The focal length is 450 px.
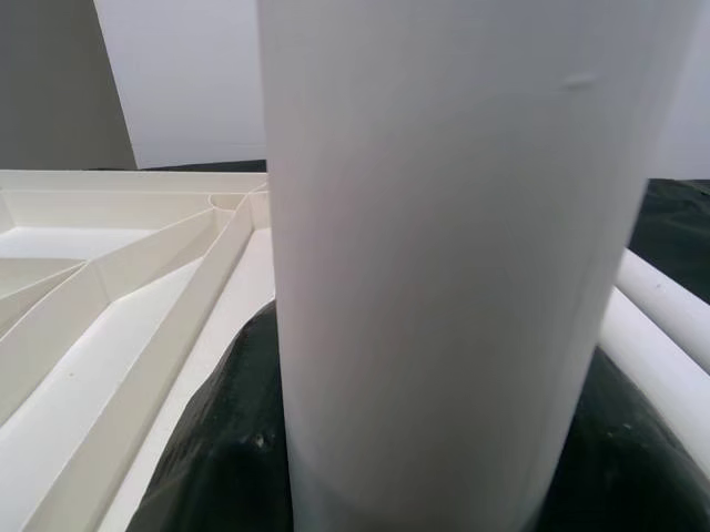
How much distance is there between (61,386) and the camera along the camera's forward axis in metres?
0.213

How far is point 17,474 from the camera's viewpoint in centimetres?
16.1

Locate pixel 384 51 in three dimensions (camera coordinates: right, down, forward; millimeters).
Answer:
(3, -21, 46)

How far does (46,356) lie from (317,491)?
0.227 meters

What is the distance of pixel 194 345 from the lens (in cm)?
23.1

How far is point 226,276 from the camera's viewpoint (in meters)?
0.290

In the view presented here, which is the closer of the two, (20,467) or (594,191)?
(594,191)

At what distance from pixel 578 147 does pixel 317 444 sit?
0.047 m

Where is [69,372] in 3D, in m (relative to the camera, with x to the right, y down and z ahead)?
(-0.141, 0.056, 0.222)

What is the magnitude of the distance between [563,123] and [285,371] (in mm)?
45

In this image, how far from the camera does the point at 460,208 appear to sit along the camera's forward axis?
0.163ft

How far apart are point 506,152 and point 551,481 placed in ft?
0.147

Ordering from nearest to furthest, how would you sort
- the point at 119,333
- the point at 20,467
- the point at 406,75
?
the point at 406,75 < the point at 20,467 < the point at 119,333

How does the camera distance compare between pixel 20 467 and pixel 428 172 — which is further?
pixel 20 467

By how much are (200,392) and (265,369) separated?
10 millimetres

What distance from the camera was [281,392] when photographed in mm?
61

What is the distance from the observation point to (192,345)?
23.0cm

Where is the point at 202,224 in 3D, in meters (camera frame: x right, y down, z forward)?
(-0.118, -0.028, 0.349)

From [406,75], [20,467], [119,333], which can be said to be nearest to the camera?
[406,75]

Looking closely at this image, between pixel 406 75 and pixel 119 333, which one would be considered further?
pixel 119 333

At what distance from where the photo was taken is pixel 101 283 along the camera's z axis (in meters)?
0.278

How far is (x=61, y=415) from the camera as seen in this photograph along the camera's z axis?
0.195 meters

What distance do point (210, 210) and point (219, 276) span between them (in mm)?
101
